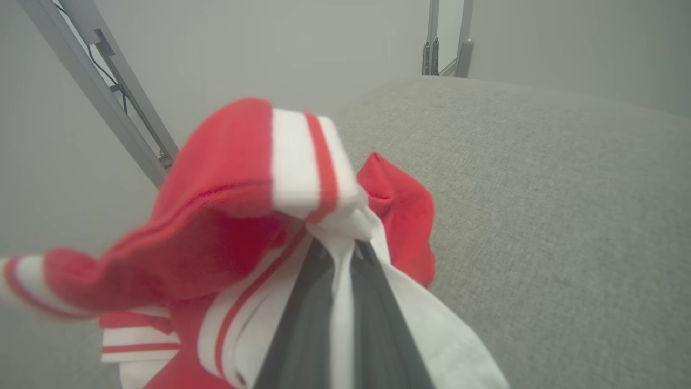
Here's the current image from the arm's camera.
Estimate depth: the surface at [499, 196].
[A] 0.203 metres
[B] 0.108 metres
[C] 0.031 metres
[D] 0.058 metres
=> A
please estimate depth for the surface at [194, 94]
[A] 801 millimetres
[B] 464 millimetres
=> B
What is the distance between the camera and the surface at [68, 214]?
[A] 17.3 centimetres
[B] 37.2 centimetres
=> B
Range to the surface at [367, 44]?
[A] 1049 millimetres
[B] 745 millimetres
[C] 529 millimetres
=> B
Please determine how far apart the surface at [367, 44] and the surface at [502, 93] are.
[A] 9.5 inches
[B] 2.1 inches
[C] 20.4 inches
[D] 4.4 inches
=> C
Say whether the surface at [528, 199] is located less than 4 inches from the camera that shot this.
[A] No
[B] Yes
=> A
